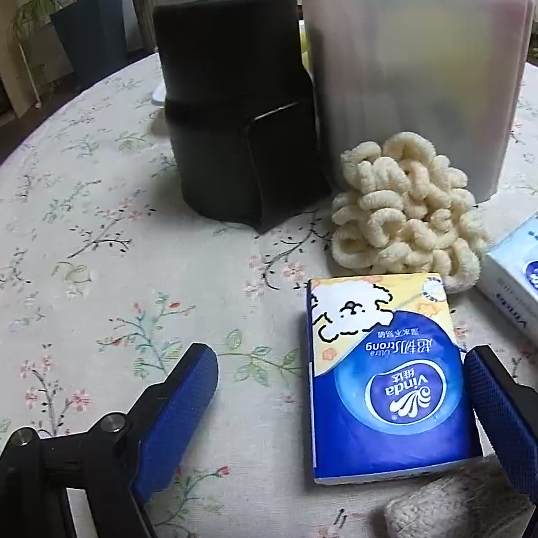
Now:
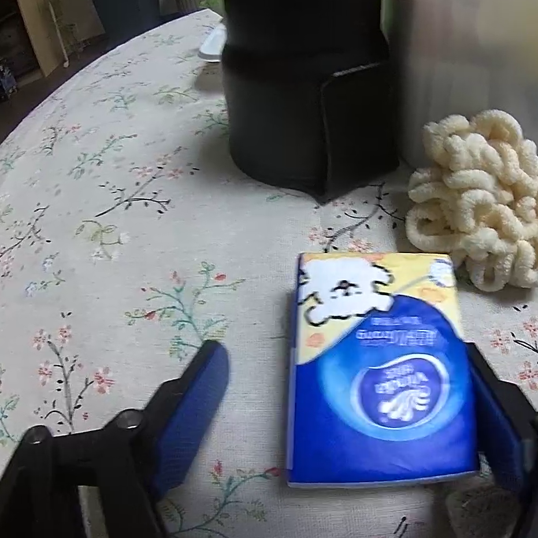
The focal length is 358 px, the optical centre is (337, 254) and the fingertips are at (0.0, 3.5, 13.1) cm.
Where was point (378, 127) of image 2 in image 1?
[304, 159]
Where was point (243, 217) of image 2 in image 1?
[193, 251]
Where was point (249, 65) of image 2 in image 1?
[187, 116]
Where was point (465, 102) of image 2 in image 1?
[379, 128]
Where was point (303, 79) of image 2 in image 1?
[232, 124]
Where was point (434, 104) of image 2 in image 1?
[352, 132]
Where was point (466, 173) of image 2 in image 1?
[374, 194]
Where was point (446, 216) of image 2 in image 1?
[364, 235]
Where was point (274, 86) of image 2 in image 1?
[208, 134]
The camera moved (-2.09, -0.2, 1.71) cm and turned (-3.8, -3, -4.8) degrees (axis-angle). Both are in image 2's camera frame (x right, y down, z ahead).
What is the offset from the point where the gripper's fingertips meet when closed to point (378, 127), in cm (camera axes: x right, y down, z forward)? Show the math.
Same point in image 1: (304, 159)
Lens distortion: small
Without the rotation = (304, 159) rotated by (3.8, 3, 4.8) degrees = (332, 132)
Parallax in x = 332 - 378 = -46 px
Pixels from centre = 332 - 337 = -5 px
Depth = (focal length × move right - pixels from centre × move ahead) / parallax = (358 × (-2.09) - (-5) × 1.71) / (-46) = (-748.22 - (-8.55)) / (-46) = -739.67 / (-46) = 16.1 cm
Right of the camera ≈ 1.9 cm
Down from the camera ≈ -6.0 cm
From the fingertips = (right, down, depth) - fingertips = (1.9, -6.0, 16.1) - (0.0, 3.5, 13.1) = (1.9, -9.5, 3.0) cm
If I closed now, would that point be between the fingertips? no
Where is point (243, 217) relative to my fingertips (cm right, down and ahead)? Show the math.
Same point in image 1: (193, 251)
Lens distortion: too large to triangulate
Depth by eye ≈ 15.8 cm
Right of the camera ≈ -4.3 cm
Down from the camera ≈ -1.7 cm
From the fingertips = (right, down, depth) - fingertips = (-4.3, -1.7, 15.8) - (0.0, 3.5, 13.1) = (-4.3, -5.2, 2.7) cm
If I closed now, would that point be between the fingertips? no
